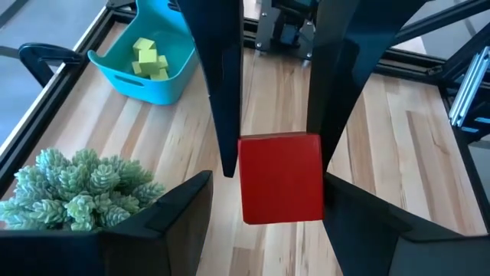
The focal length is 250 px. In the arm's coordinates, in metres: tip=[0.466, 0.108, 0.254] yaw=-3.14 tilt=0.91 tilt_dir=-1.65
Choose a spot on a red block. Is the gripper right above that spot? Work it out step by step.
Red block: at (279, 157)
Where the gripper would land: (269, 183)
Gap right in the picture ≈ -0.001 m
Gap up in the picture ≈ 0.000 m
Picture right, in the arm's axes = (cos(yaw), sin(yaw)) = (cos(-3.14), sin(-3.14)) = (-1.000, -0.002)
Picture up, in the arm's axes = (-sin(yaw), cos(yaw)) = (0.002, -1.000)
Move = gap right * picture right + gap up * picture up = -0.001 * (-1.000, -0.002) + 0.000 * (0.002, -1.000) = (0.001, 0.000) m
Target = tip + move = (0.466, 0.108) + (0.001, 0.000) = (0.467, 0.108) m
Distance to move = sqrt(0.001^2 + 0.000^2) = 0.001 m
Lined up (within 0.02 m)? 0.001 < 0.02, so yes
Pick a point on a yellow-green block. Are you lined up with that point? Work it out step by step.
Yellow-green block: at (148, 56)
Where the gripper would land: (269, 183)
Gap right in the picture ≈ -0.165 m
Gap up in the picture ≈ 0.318 m
Picture right, in the arm's axes = (cos(yaw), sin(yaw)) = (cos(-3.14), sin(-3.14)) = (-1.000, -0.002)
Picture up, in the arm's axes = (-sin(yaw), cos(yaw)) = (0.002, -1.000)
Move = gap right * picture right + gap up * picture up = -0.165 * (-1.000, -0.002) + 0.318 * (0.002, -1.000) = (0.166, -0.318) m
Target = tip + move = (0.466, 0.108) + (0.166, -0.318) = (0.632, -0.210) m
Distance to move = sqrt(0.166^2 + (-0.318)^2) = 0.359 m
Lined up (within 0.02 m)? 0.359 >= 0.02, so no
